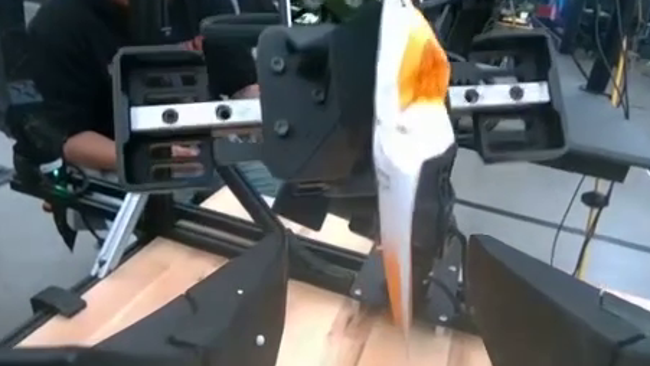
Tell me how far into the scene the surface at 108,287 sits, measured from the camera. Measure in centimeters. Around 58.3 centimeters.
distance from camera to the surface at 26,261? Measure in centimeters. Around 187.8 centimeters.
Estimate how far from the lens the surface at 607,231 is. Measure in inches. Around 101.8 inches.
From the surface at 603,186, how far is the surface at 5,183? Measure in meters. Around 2.622 meters.
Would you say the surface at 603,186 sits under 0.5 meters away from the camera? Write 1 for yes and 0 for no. 0
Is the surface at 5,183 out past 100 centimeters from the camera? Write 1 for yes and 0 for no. 1
